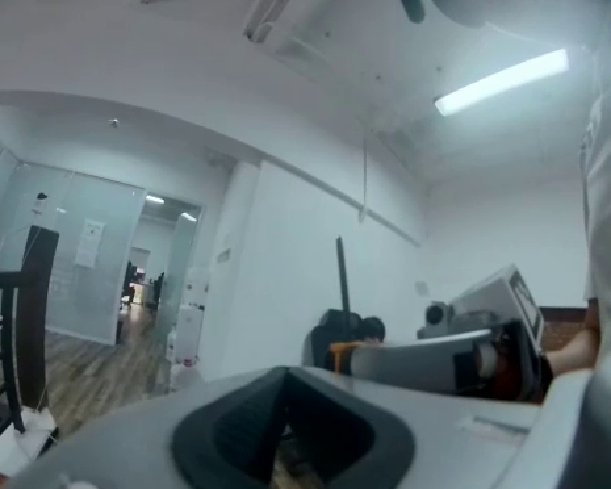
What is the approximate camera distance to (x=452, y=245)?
2.549 m

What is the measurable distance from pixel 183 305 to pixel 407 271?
116.93 inches

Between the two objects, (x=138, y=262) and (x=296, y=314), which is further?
(x=138, y=262)

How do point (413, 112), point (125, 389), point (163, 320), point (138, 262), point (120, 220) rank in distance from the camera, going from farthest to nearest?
point (138, 262) → point (163, 320) → point (120, 220) → point (413, 112) → point (125, 389)

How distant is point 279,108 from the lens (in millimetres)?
1621

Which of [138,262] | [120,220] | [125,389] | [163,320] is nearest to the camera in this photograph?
[125,389]

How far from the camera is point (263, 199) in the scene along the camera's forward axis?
4.792 ft

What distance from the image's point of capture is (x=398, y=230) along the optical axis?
2.432m

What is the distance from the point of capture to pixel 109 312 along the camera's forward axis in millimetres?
2058

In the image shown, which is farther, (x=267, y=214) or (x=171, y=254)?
(x=171, y=254)

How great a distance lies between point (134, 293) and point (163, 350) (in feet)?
12.406

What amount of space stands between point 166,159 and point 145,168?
1.299 feet

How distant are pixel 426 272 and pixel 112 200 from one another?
499.6 cm

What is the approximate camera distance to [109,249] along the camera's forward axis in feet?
7.272

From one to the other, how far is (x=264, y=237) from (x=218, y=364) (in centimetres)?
99.8

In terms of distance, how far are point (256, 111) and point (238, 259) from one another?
4.073 feet

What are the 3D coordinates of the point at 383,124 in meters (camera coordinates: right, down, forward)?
(0.947, -1.458, 2.197)

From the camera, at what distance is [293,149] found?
162.7cm

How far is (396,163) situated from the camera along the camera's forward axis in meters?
2.595

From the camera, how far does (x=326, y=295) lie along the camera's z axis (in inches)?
65.96

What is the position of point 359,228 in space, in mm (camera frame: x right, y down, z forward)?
(552, -172, 2030)

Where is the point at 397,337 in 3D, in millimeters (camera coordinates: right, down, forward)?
(1185, 1136, 2246)

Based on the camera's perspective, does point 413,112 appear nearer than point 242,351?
No
